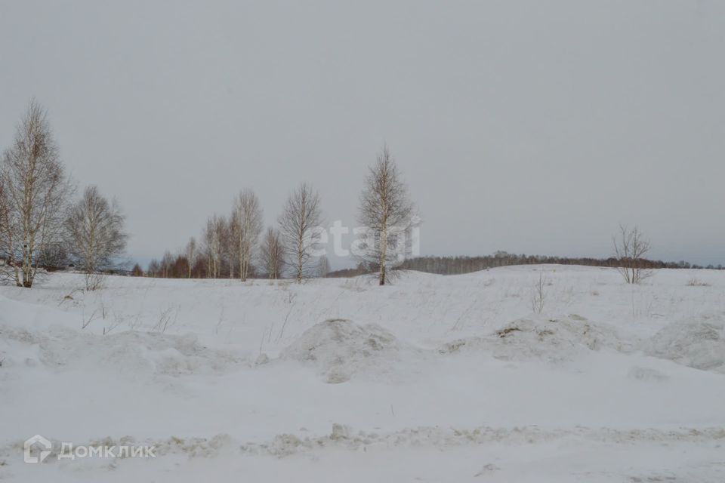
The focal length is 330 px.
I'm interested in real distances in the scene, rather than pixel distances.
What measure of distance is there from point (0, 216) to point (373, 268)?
54.3 feet

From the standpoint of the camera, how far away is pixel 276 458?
8.48ft

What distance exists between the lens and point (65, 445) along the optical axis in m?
2.56

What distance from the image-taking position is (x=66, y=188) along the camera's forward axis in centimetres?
1556

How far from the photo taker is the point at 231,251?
120 feet

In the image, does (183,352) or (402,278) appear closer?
(183,352)

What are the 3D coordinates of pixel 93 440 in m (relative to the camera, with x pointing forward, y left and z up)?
(2.66, 2.14, -1.58)

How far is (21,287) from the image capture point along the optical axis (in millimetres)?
12617

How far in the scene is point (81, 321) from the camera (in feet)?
17.9

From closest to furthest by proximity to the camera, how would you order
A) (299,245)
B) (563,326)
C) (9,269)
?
(563,326), (9,269), (299,245)

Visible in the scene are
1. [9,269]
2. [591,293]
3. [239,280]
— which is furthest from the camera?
[239,280]

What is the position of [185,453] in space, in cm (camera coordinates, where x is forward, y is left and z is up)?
(258, 137, -164)

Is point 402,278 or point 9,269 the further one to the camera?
point 402,278

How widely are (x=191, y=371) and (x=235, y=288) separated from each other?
1081 cm

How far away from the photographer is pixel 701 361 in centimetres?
470

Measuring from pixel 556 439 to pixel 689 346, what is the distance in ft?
12.2

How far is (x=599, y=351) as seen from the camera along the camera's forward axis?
5.09 metres

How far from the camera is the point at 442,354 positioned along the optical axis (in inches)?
203

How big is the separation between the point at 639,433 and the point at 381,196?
17.1m

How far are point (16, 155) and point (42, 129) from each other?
5.27 ft

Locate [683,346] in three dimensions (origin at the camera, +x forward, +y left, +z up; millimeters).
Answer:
(4973, -4765, -1566)

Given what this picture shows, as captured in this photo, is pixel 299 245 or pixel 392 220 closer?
pixel 392 220

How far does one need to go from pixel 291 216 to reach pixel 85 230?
56.4 ft
